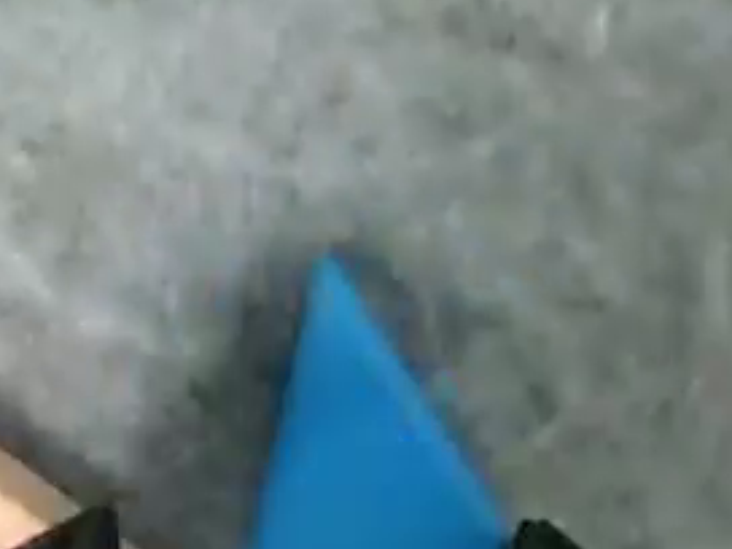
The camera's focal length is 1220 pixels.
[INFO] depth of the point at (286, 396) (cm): 12.0
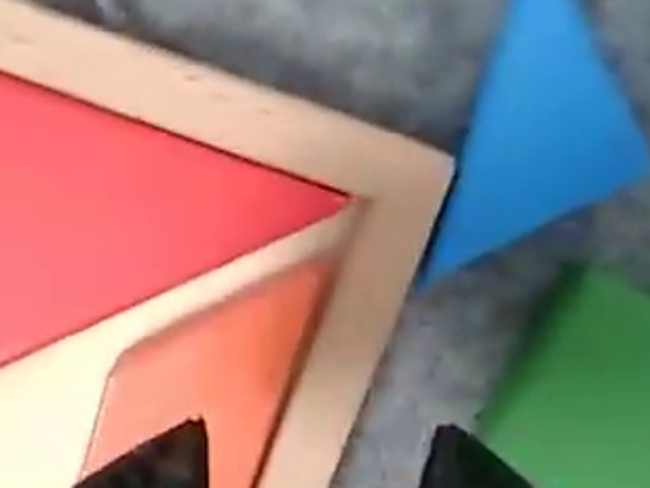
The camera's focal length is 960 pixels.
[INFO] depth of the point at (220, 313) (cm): 14.0
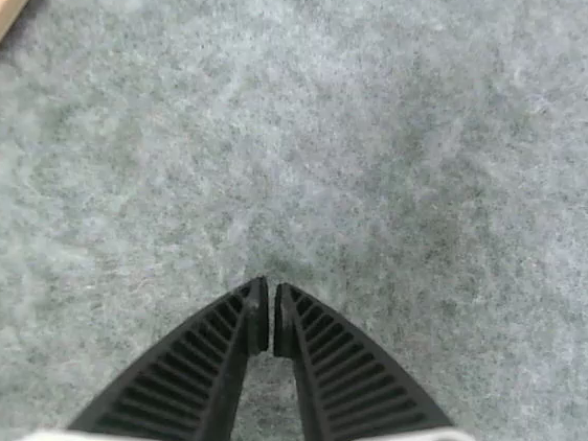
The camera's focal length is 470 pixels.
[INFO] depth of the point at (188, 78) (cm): 13.9
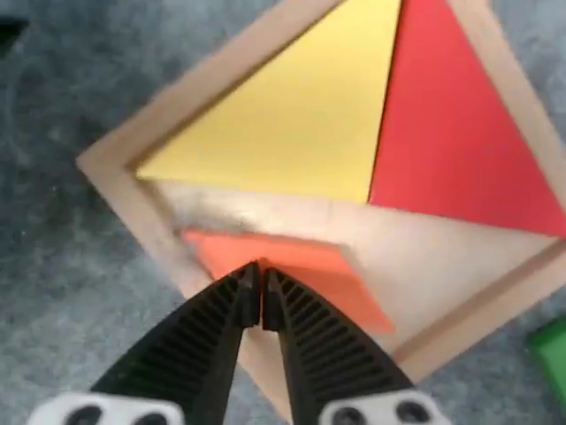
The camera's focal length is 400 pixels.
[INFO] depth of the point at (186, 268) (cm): 12.4
